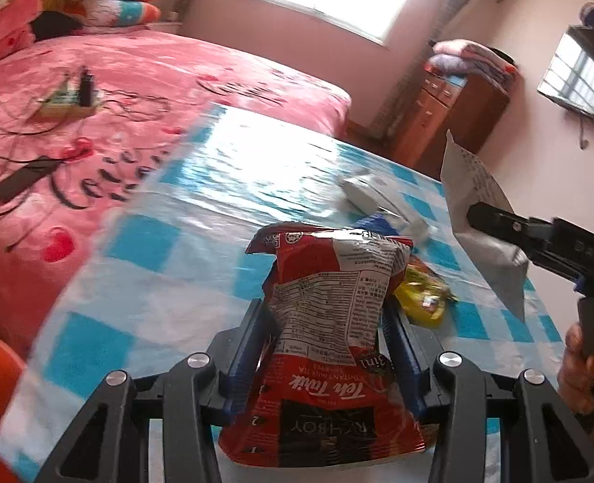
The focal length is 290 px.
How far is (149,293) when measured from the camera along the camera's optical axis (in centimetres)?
19.4

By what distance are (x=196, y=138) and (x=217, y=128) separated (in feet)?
0.180

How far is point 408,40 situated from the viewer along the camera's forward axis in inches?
78.19

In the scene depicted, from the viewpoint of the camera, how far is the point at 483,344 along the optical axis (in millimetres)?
266

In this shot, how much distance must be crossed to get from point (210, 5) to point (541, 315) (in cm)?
320.3

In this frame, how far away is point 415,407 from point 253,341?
0.183 feet

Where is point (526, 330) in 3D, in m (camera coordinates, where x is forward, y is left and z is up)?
(0.308, -0.322, -0.133)

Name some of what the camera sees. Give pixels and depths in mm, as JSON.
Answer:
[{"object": "checked table", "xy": [215, 186], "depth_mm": 313}]

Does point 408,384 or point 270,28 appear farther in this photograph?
point 270,28

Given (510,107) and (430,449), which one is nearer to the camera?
(430,449)

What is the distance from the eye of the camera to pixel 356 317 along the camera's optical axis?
100mm

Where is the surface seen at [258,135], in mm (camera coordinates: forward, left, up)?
(445, 64, 169)

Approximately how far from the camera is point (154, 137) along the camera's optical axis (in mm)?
521

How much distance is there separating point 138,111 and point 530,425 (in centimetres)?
78.0

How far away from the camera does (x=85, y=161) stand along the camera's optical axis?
40.4 centimetres

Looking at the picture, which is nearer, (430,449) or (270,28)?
(430,449)

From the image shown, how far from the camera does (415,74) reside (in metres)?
2.094

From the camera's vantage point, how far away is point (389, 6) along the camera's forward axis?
6.186ft
